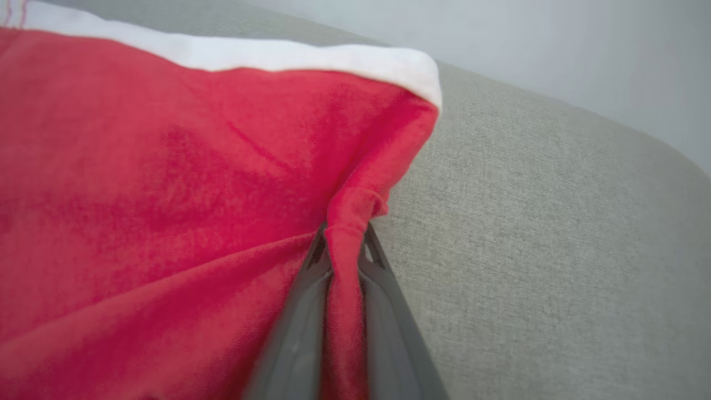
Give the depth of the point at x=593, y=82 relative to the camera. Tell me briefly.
The camera is 33.1 cm from the point at x=593, y=82.
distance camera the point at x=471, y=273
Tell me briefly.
Close to 12.8 cm.
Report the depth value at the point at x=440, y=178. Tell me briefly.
Depth: 15.3 cm.
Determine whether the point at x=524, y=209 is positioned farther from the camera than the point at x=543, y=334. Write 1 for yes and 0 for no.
1
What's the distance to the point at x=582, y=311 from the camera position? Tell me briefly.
Roughly 12.9 cm from the viewpoint.
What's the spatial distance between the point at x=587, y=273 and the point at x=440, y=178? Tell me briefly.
Just about 9.2 cm.
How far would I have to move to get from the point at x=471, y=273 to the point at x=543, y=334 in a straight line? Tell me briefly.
4.1 cm
